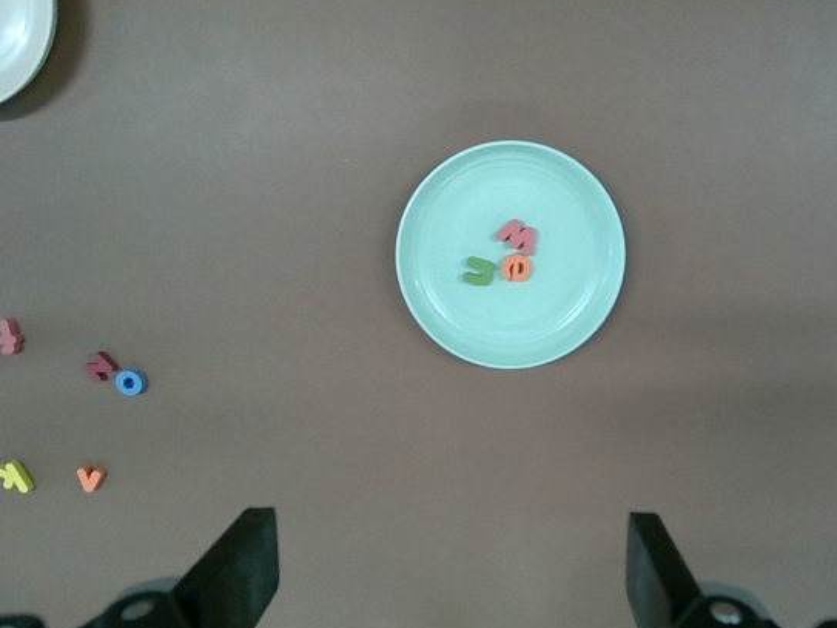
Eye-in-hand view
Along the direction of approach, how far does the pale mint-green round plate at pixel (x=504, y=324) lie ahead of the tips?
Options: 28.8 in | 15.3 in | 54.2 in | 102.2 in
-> 15.3 in
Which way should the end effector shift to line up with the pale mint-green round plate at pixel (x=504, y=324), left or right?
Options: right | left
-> right
